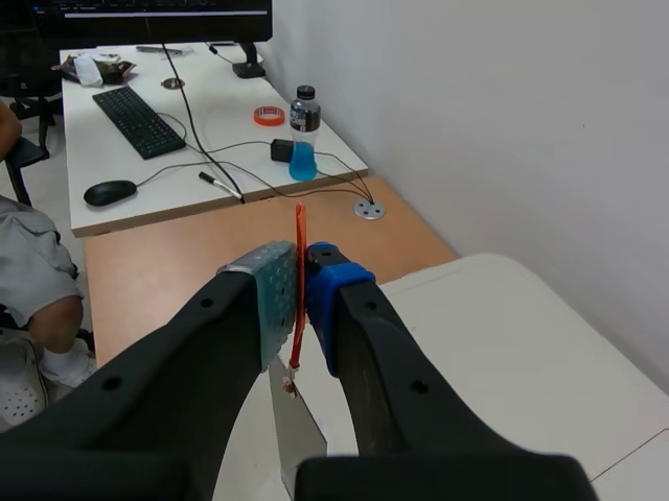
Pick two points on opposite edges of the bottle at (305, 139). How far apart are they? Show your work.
Actual span ~ 22.5 cm
Edge pixels: (305, 86), (305, 180)
Span in pixels = 180 - 86 = 94 px
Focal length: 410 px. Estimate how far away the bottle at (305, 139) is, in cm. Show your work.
Distance from the camera = focal length * actual span / span in pixels = 410 * 22.5 / 94 = 98.1 cm
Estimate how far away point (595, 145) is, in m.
0.57
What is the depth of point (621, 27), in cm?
50.0
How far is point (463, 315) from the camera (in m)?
0.49
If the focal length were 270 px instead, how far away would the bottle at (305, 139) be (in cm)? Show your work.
Distance from the camera = focal length * actual span / span in pixels = 270 * 22.5 / 94 = 64.6 cm
